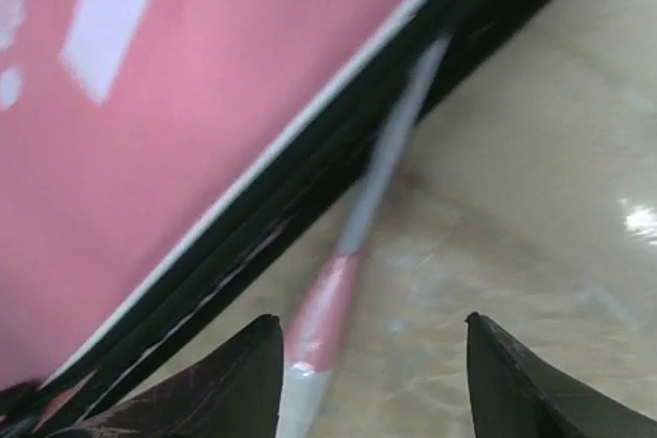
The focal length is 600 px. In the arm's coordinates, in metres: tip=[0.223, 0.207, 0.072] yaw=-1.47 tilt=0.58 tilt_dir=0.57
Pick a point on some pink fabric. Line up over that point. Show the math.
Pink fabric: at (127, 35)
Going straight down, the gripper lands at: (426, 244)
Gap right in the image ~ -0.071 m
Gap up in the image ~ 0.069 m
Image right, in the arm's axes = (cos(yaw), sin(yaw)) = (cos(-1.47), sin(-1.47)) = (0.101, -0.995)
Image up, in the arm's axes = (-sin(yaw), cos(yaw)) = (0.995, 0.101)
Move = gap right * image right + gap up * image up = -0.071 * (0.101, -0.995) + 0.069 * (0.995, 0.101) = (0.061, 0.078) m
New position = tip + move = (0.223, 0.207) + (0.061, 0.078) = (0.284, 0.285) m
Distance to move = sqrt(0.061**2 + 0.078**2) = 0.099 m
Lined up to begin with (within 0.02 m)? 0.099 >= 0.02, so no
